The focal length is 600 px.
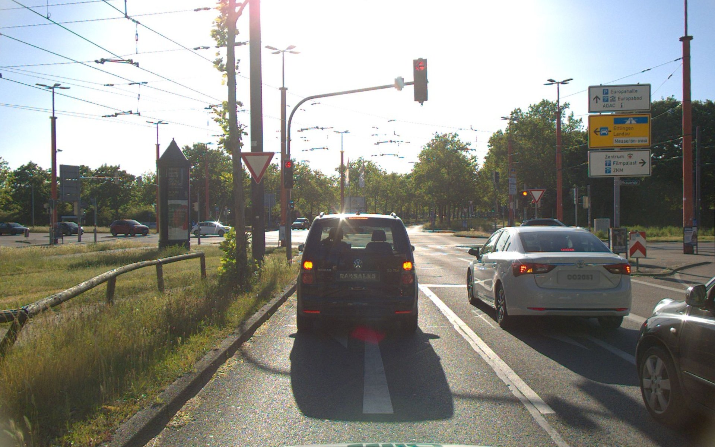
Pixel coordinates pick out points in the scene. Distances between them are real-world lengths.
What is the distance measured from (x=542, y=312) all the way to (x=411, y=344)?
1.90m

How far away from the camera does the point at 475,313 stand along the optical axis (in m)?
10.4

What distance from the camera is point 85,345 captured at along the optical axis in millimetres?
5209

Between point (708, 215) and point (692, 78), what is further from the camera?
point (708, 215)

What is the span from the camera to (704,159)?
62036 millimetres

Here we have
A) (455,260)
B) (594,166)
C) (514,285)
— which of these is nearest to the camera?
(514,285)

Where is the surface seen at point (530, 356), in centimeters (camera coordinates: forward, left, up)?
(692, -192, -150)

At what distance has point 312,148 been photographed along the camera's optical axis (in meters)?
33.0

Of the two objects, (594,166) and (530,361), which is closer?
(530,361)

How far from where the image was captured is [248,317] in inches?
346

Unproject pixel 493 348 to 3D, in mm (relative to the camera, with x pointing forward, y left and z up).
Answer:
(7525, -1634, -1529)

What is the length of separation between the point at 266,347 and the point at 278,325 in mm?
1621

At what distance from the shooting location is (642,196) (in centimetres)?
6701

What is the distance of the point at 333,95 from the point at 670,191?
58.9 metres

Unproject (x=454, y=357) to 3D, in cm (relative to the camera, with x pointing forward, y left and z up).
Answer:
(691, -105, -150)

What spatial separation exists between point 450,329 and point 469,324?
21.1 inches

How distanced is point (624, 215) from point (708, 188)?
9259mm

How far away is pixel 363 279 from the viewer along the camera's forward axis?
26.2 ft

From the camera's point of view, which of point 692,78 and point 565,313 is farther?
point 692,78

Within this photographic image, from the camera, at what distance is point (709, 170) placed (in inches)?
2399

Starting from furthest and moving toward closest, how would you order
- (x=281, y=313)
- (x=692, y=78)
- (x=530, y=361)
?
(x=692, y=78) > (x=281, y=313) > (x=530, y=361)

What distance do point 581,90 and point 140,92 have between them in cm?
1627

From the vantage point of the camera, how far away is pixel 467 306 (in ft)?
36.3
